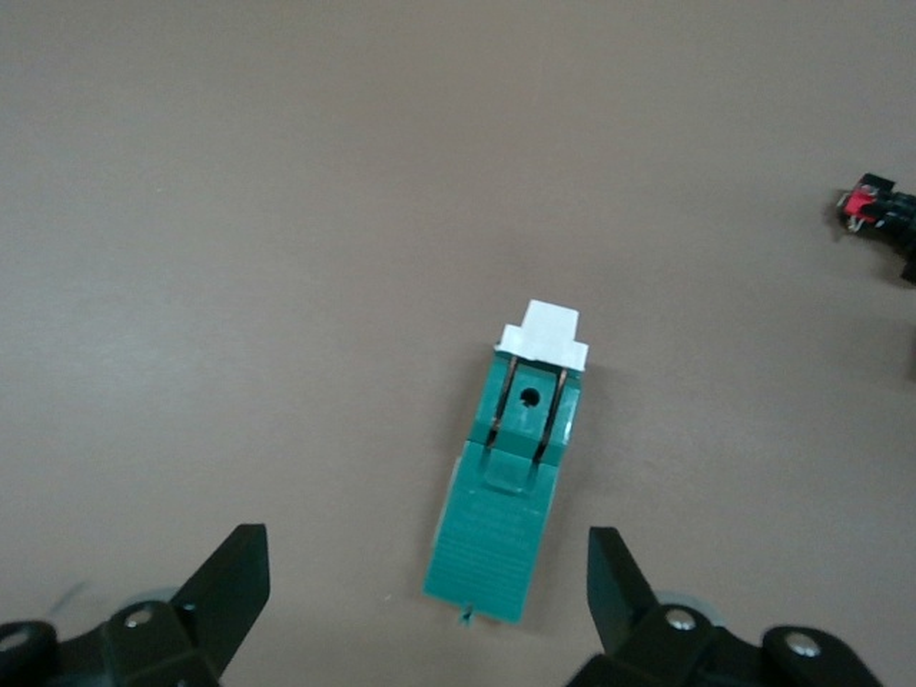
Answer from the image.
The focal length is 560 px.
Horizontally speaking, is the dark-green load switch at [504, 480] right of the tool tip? Yes
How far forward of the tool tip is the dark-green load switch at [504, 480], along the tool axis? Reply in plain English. It's 7.7 centimeters.
